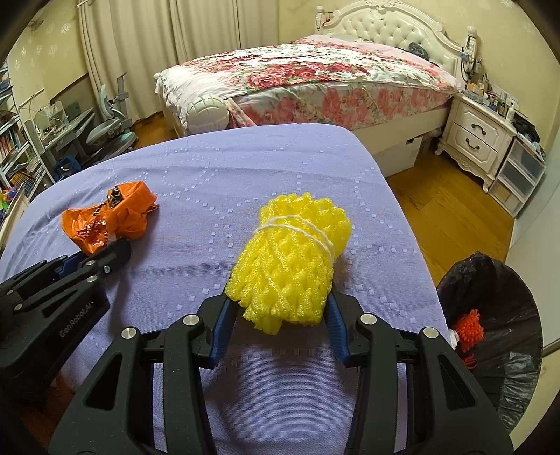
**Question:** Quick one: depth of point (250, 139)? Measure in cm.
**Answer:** 23.7 centimeters

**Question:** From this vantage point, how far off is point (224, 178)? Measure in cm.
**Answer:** 19.2 centimeters

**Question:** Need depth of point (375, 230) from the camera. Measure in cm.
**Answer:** 14.4 centimeters

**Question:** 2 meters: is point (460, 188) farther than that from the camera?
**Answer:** no

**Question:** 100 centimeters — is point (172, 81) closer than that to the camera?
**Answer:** yes

